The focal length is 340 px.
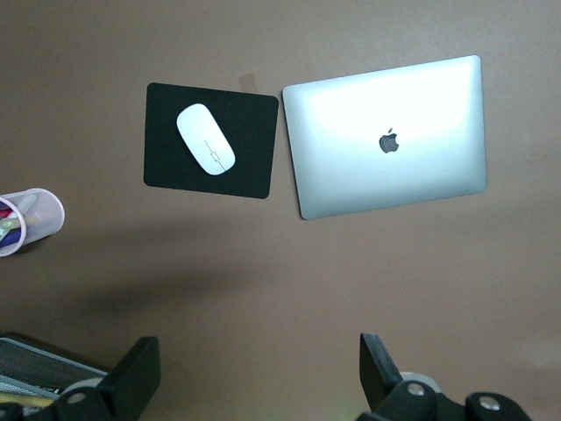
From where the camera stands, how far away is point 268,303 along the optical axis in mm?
594

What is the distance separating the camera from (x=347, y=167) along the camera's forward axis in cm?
54.1

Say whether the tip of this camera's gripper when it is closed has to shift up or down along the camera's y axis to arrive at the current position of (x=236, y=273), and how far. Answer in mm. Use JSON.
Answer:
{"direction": "down", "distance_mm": 39}

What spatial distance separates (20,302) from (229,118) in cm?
49.3

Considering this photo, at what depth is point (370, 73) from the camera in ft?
1.689

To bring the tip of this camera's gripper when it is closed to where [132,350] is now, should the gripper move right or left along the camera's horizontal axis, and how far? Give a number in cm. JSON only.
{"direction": "left", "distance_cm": 4.9}

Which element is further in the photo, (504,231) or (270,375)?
(270,375)

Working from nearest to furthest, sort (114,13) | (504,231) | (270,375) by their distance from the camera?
(114,13)
(504,231)
(270,375)

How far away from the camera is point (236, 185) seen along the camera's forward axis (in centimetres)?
55.4

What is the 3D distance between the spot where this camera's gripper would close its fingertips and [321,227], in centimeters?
41.1

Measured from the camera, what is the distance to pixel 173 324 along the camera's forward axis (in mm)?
604

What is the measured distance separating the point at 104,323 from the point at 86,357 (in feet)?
0.263

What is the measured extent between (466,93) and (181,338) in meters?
0.627

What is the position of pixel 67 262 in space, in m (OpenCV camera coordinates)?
(-0.374, 0.084, 0.583)

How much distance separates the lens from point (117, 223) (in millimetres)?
569

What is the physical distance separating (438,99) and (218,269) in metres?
0.448

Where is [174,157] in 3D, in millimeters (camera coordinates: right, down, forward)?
(-174, -92, 546)

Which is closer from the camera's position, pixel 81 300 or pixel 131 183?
pixel 131 183

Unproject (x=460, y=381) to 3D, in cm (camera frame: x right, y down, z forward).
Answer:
(32.7, 30.9, 62.0)

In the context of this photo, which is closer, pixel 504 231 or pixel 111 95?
pixel 111 95

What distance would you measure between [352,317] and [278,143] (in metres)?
0.328

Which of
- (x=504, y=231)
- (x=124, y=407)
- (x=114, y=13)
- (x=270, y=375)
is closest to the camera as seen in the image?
(x=124, y=407)

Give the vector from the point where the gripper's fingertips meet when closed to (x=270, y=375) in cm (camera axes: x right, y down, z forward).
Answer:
(-1.3, 23.5, 45.8)

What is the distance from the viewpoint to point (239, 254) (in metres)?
0.577

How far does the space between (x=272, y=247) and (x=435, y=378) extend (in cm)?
38.9

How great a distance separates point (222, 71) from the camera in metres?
0.521

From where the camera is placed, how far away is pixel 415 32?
0.507 m
